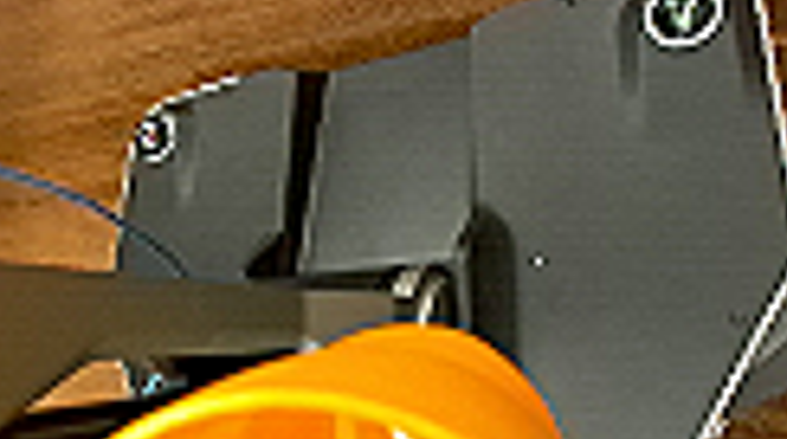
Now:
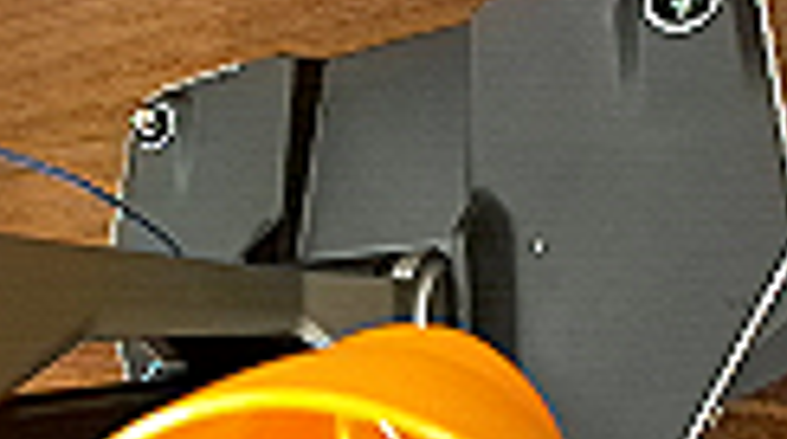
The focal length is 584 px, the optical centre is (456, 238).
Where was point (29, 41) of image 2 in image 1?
out of view
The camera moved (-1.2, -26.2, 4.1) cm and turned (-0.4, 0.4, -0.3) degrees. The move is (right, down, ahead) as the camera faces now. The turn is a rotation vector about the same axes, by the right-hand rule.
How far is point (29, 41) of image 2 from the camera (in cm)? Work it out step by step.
Same point in image 1: out of view, so can't triangulate
Depth ≈ 105.5 cm
